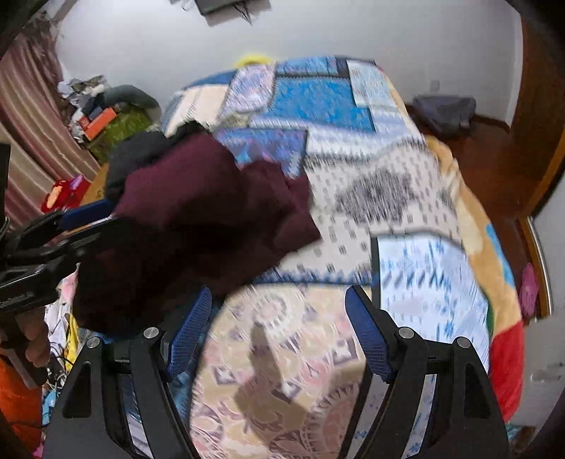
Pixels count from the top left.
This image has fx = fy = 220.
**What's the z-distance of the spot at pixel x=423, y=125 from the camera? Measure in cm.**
approx. 107.1cm

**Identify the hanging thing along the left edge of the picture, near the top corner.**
It is a curtain in brownish-pink tones.

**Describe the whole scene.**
A bed with a patchwork-patterned cover stands in a room with pale walls, and dark and maroon clothing is heaped on its left side. Black gripper parts with blue tips reach in from the left and bottom of the view. A cluttered pile of items and a curtain are at the left, and a dark bag sits by the wall at the back right.

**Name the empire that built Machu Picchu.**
The Inca Empire

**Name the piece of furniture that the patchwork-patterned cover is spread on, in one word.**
Bed

